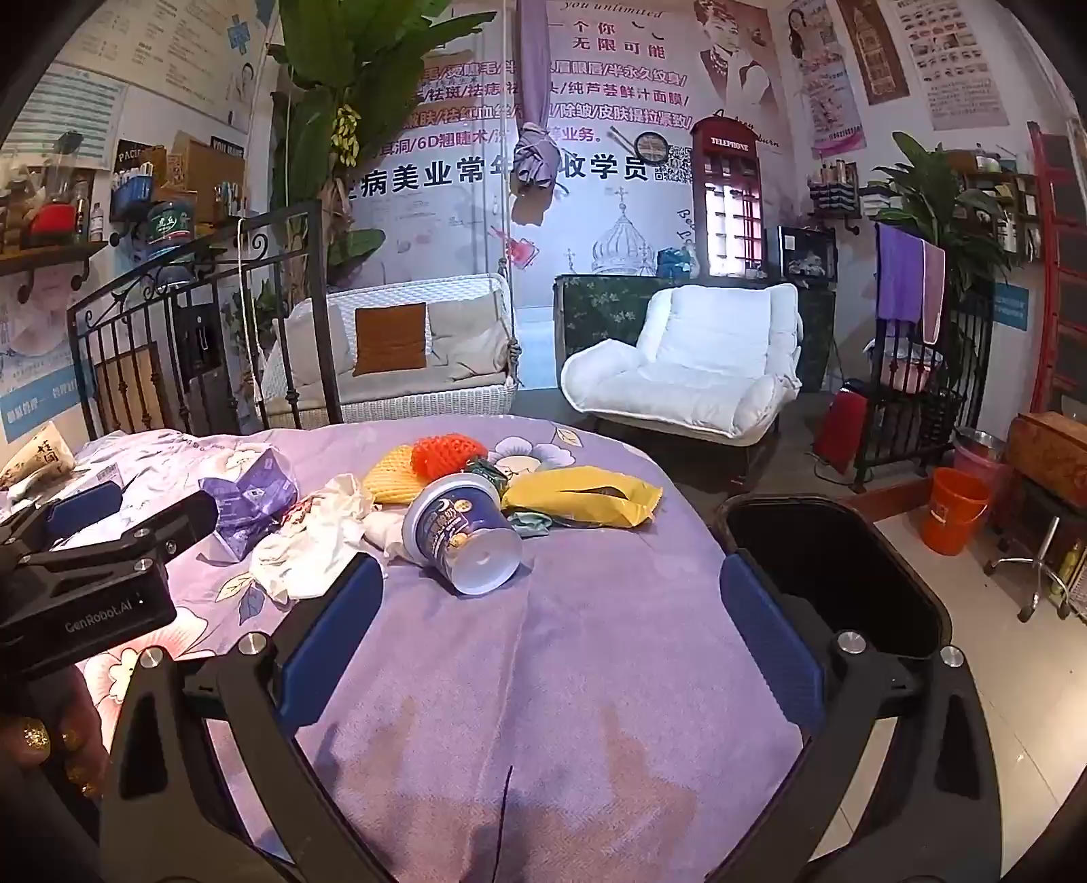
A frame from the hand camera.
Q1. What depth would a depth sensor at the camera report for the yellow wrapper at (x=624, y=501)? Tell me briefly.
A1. About 368 millimetres from the camera.

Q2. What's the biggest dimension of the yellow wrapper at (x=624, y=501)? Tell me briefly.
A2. around 143 millimetres

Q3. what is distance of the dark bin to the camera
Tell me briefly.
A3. It's about 460 millimetres away.

